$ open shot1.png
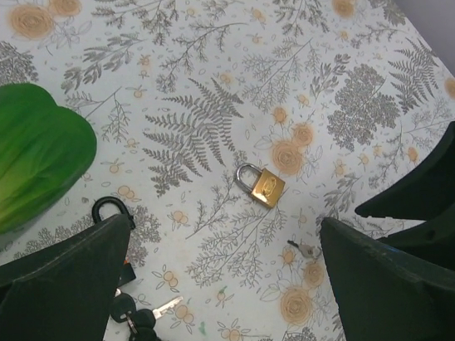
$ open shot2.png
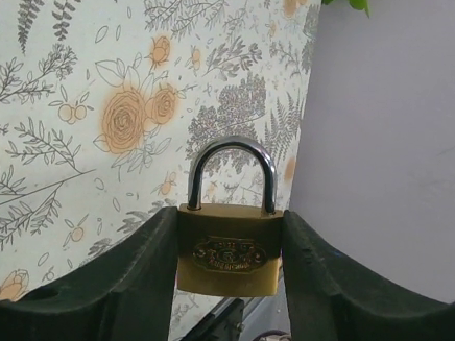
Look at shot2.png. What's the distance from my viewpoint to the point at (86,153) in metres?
I'd estimate 0.245 m.
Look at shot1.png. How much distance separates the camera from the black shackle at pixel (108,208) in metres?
Somewhere near 0.315 m.
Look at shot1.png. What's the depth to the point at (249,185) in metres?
Its depth is about 0.373 m.
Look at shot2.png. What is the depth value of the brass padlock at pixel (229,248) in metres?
Close to 0.143 m.
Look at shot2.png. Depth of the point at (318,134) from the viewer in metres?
I'd say 0.620 m.
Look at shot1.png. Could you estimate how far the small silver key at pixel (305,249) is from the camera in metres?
The depth is 0.375 m.
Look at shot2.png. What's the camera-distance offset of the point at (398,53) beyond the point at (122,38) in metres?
0.297 m more distance.
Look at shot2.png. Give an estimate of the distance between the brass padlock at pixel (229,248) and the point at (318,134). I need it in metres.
Estimated: 0.504 m.
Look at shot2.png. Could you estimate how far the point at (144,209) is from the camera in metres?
Roughly 0.308 m from the viewpoint.
